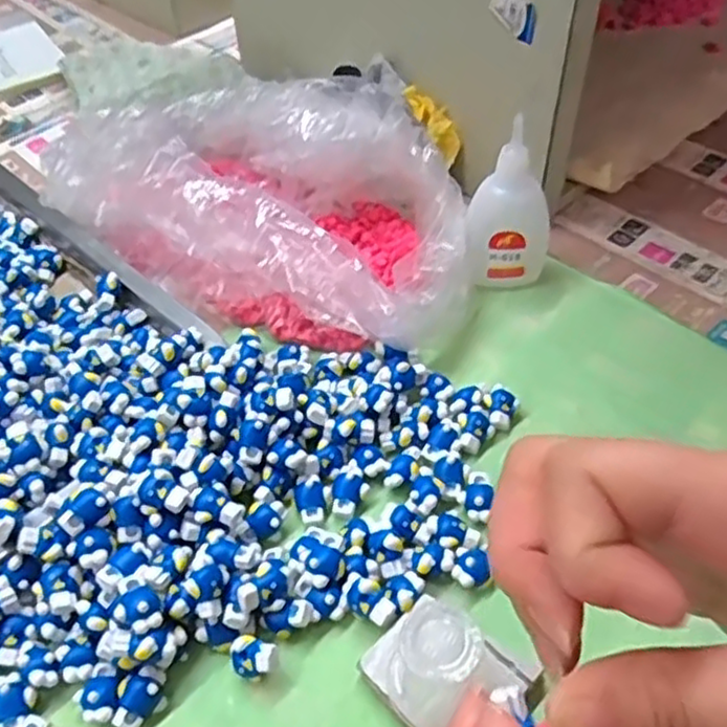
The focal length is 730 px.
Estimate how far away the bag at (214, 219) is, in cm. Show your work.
Endpoints: (43, 153), (466, 230)
Actual size ≈ 24.4 cm
Size in pixels = √((466 - 43)² + (230 - 153)²) = 430 px
Depth = focal length · actual size / size in pixels = 730 · 24.4 / 430 = 41.4 cm
